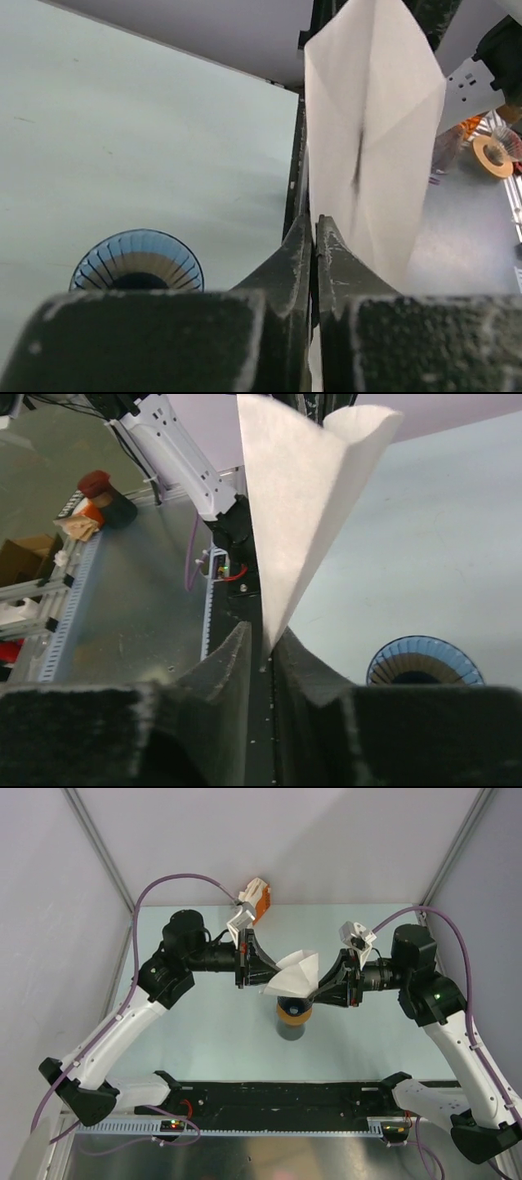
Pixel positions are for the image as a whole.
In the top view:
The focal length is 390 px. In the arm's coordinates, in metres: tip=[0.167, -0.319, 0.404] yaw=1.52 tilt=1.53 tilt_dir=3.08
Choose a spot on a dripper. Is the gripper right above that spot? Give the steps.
Dripper: pixel (137, 263)
Going straight down, the gripper lands at: (315, 222)
Error right in the image: about -0.074 m
Error up in the image: about 0.071 m (measured parallel to the ground, though from here the point appears below the landing spot)
Image right, in the arm's axes = (cos(yaw), sin(yaw)) = (cos(1.52), sin(1.52)) = (0.051, 0.999)
Image up, in the arm's axes = (-sin(yaw), cos(yaw)) = (-0.999, 0.051)
Move = error right * image right + error up * image up = -0.074 * (0.051, 0.999) + 0.071 * (-0.999, 0.051) = (-0.075, -0.070) m
New position = tip + move = (0.167, -0.319) + (-0.075, -0.070) = (0.092, -0.389) m
Distance to move = sqrt((-0.075)^2 + (-0.070)^2) = 0.103 m
Lined up (within 0.02 m)? 0.103 >= 0.02, so no
